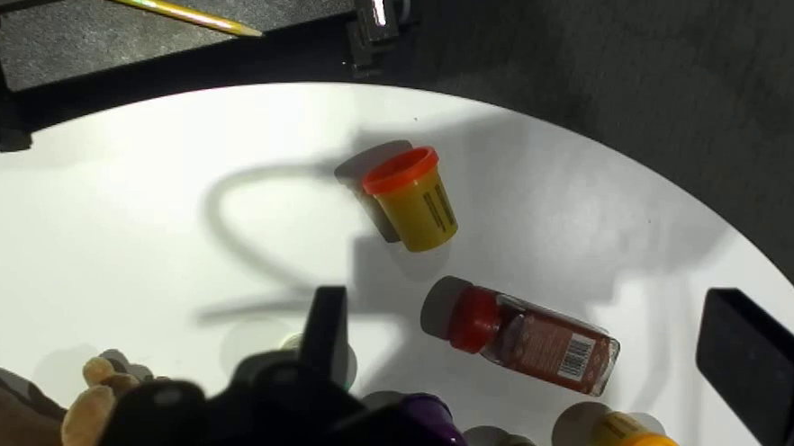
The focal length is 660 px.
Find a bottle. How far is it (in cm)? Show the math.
Pixel: (532, 340)
Opposite edges: (452, 311), (611, 369)
Apparent span = sqrt((611 - 452)^2 + (369 - 311)^2) = 169 px
Actual span: about 11.5 cm
Distance from the camera = focal length * actual span / apparent span = 660 * 11.5 / 169 = 44.9 cm
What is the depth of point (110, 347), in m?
0.44
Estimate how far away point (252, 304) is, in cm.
44.7
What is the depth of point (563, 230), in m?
0.47
